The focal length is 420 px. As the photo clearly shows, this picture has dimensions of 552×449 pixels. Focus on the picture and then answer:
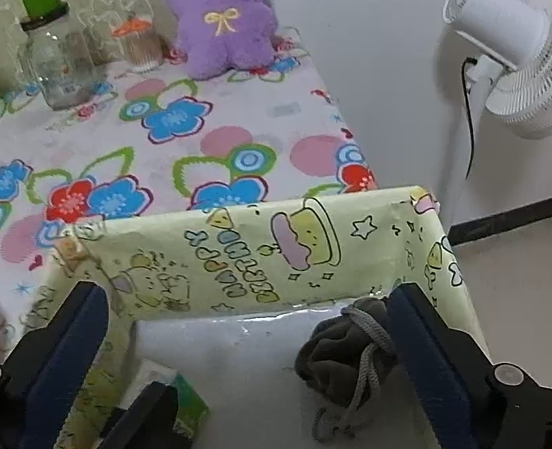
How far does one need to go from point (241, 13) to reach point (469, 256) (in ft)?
3.195

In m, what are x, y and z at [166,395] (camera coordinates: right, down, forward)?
(-0.029, 0.047, 0.105)

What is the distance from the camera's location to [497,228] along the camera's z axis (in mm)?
1163

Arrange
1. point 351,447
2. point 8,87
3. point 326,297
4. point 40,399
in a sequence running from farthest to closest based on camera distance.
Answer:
point 8,87 > point 326,297 > point 351,447 > point 40,399

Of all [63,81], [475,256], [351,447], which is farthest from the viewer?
[475,256]

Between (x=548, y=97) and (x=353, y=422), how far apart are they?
51.9cm

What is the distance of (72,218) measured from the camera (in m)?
0.364

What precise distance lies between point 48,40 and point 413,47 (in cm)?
61.2

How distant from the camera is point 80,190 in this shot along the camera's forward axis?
391 millimetres

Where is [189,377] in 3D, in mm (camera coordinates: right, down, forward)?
(-51, 94, 241)

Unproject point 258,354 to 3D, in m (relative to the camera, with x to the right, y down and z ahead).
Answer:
(-0.010, 0.080, 0.249)

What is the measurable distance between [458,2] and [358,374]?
1.870ft

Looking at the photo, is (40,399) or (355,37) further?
(355,37)

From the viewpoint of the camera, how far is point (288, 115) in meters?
0.441

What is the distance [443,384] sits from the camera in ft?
0.273

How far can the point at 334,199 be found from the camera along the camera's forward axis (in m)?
0.205

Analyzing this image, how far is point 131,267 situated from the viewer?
227 mm

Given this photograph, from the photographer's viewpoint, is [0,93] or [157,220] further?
[0,93]

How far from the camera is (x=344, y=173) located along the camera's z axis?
0.366 meters

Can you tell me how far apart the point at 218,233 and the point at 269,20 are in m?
0.405

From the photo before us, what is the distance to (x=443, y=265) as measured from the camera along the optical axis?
0.173 m

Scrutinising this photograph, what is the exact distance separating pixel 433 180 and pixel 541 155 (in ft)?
1.196

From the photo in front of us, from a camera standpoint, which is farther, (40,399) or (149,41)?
(149,41)
